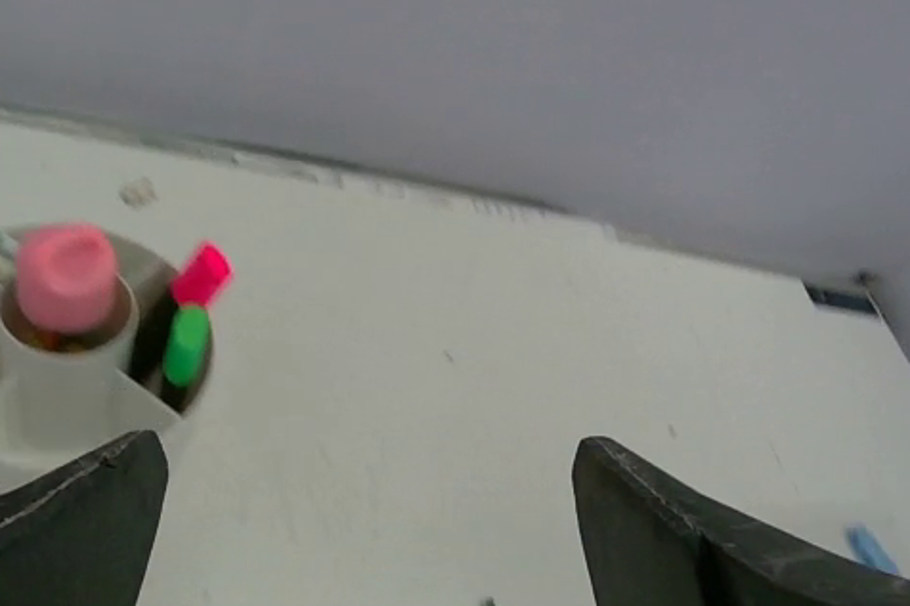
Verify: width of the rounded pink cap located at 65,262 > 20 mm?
yes
